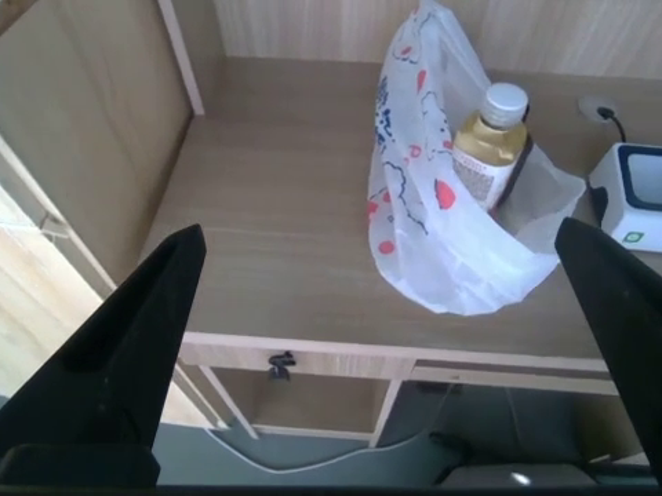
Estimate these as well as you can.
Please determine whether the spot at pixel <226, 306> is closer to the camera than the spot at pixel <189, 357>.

yes

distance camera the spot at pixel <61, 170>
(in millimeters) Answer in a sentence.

The spot at pixel <61, 170> is at a depth of 417 millimeters.

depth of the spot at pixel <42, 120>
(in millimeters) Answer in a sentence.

The camera depth at the spot at pixel <42, 120> is 387 millimeters.

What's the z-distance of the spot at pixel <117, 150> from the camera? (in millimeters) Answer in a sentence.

The spot at pixel <117, 150> is at a depth of 502 millimeters.

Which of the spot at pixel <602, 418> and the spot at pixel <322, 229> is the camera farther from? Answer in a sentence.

Between the spot at pixel <602, 418> and the spot at pixel <322, 229>, the more distant from the lens is the spot at pixel <602, 418>.

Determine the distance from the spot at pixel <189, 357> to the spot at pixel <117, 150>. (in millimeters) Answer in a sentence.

A string stretched from the spot at pixel <189, 357> to the spot at pixel <117, 150> would measure 260 millimeters.

